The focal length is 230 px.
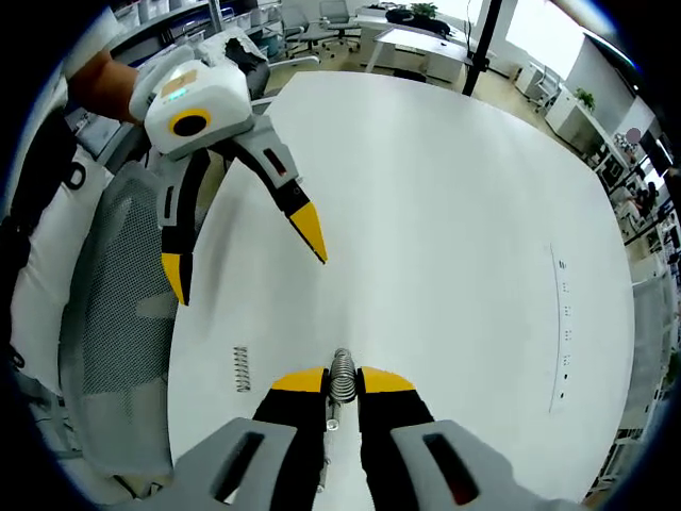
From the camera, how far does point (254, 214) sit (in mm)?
281

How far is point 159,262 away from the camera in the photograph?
0.23 meters

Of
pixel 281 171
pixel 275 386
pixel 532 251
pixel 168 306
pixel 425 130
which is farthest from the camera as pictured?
pixel 425 130

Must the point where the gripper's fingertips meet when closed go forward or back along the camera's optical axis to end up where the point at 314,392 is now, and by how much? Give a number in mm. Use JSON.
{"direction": "back", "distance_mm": 44}

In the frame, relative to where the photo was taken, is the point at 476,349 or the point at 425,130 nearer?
the point at 476,349

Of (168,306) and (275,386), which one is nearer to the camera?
(275,386)

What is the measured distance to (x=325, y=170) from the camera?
1.001 feet

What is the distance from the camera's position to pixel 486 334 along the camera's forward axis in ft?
0.75

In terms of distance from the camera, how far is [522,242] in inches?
10.69

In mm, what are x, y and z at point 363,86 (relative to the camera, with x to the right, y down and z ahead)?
(45, -414, 403)

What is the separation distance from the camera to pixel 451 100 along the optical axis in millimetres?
402

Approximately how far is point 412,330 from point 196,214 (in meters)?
0.33

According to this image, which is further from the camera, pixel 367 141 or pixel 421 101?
pixel 421 101

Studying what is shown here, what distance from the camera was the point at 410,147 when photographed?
1.070ft

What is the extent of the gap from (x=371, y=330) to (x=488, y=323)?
5.96 inches

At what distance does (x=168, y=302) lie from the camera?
0.24 meters

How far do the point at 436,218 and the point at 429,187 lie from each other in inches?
2.08

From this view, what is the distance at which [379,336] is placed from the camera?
0.23m

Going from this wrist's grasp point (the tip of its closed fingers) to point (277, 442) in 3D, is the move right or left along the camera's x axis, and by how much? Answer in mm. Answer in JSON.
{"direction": "left", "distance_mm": 23}

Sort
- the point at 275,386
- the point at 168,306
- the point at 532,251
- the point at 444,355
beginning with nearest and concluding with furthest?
1. the point at 275,386
2. the point at 444,355
3. the point at 168,306
4. the point at 532,251

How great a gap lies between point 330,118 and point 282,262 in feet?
0.94

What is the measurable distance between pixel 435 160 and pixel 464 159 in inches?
2.52

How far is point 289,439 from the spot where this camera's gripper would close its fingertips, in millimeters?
80

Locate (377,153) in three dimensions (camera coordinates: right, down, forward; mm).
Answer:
(52, -173, 319)

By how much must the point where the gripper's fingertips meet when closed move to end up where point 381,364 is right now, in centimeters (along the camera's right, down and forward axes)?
(3.6, 4.4, 9.5)

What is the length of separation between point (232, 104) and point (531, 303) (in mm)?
399

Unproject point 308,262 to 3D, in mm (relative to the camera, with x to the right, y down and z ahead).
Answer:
(-42, -2, 258)
